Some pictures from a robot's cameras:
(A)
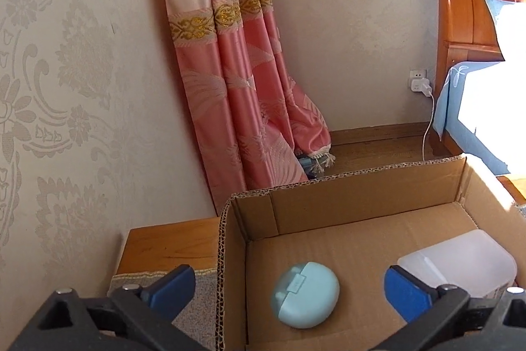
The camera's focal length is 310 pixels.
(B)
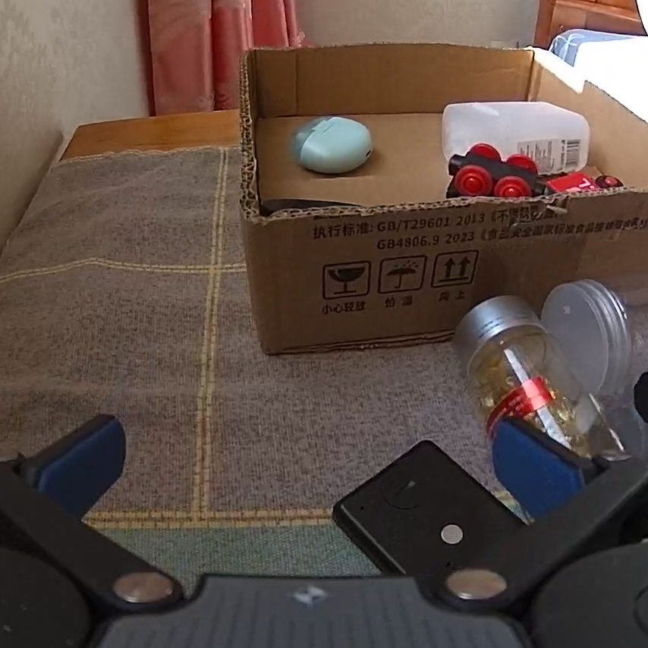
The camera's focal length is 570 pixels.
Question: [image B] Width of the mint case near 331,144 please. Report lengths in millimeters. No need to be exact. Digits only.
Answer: 54

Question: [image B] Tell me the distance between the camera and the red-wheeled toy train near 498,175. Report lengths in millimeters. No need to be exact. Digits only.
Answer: 277

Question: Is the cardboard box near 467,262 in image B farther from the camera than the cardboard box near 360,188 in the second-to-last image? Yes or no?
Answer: No

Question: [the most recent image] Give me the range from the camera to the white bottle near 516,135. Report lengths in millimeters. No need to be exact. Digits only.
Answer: 322

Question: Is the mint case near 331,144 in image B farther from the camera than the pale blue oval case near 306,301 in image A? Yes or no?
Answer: Yes

